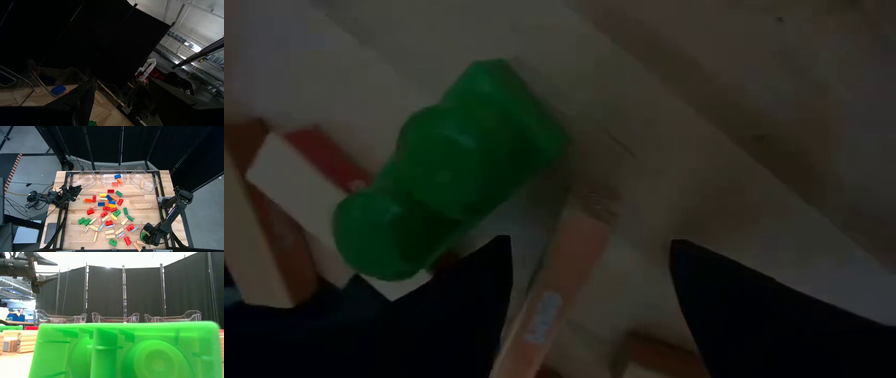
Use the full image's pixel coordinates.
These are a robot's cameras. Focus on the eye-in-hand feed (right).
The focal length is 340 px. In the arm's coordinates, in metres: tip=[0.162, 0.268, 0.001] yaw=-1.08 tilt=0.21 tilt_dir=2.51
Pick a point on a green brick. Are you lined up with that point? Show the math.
Green brick: pixel (451, 167)
Going straight down, the gripper lands at: (593, 247)
Gap right in the image ~ -0.031 m
Gap up in the image ~ 0.035 m
Image right, in the arm's axes = (cos(yaw), sin(yaw)) = (cos(-1.08), sin(-1.08)) = (0.471, -0.882)
Image up, in the arm's axes = (-sin(yaw), cos(yaw)) = (0.882, 0.471)
Move = gap right * image right + gap up * image up = -0.031 * (0.471, -0.882) + 0.035 * (0.882, 0.471) = (0.016, 0.044) m
Goal = tip + move = (0.162, 0.268) + (0.016, 0.044) = (0.178, 0.312) m
Distance to move = sqrt(0.016**2 + 0.044**2) = 0.047 m
Lined up (within 0.02 m)? 0.047 >= 0.02, so no
